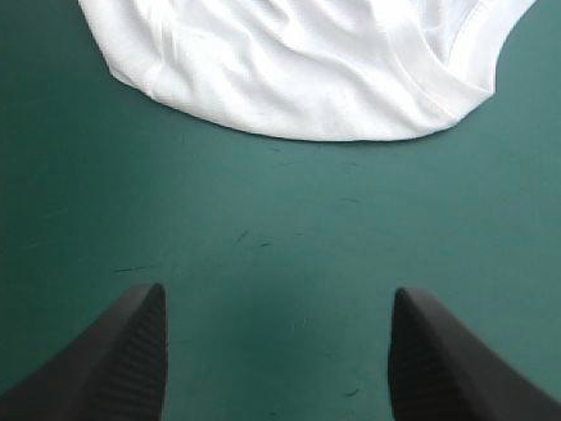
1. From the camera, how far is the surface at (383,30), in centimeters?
roughly 36.5 cm
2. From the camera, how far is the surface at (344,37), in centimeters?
roughly 36.9 cm
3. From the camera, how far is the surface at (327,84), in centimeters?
roughly 36.8 cm
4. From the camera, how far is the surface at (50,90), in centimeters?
roughly 37.0 cm
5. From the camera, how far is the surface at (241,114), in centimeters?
roughly 36.4 cm
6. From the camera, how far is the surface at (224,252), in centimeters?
roughly 36.1 cm
